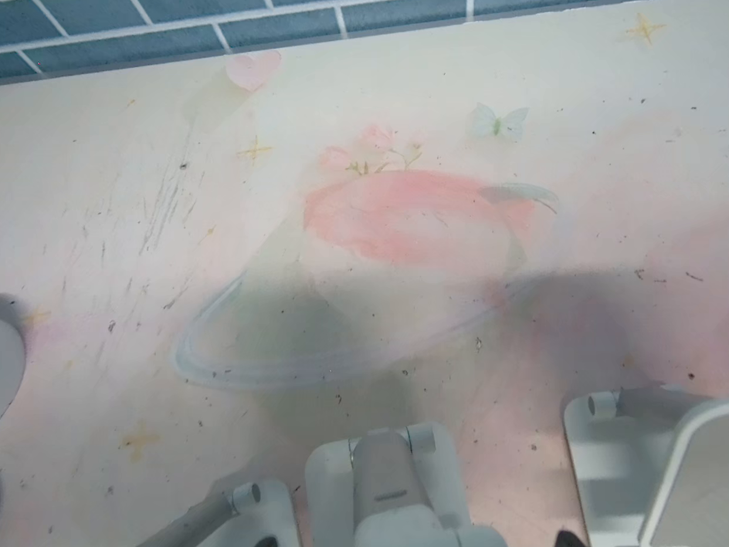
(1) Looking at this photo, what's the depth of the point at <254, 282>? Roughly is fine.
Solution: ~29 cm
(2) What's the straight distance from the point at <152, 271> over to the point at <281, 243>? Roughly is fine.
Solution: ~10 cm
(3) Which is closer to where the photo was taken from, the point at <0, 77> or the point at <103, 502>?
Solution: The point at <103, 502>
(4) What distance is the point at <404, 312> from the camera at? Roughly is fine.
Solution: ~25 cm
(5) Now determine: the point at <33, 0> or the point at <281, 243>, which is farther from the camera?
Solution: The point at <33, 0>
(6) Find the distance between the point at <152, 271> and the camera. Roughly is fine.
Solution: ~32 cm
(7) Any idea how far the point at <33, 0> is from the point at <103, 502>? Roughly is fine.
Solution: ~44 cm
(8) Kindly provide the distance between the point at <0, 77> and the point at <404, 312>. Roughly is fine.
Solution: ~55 cm
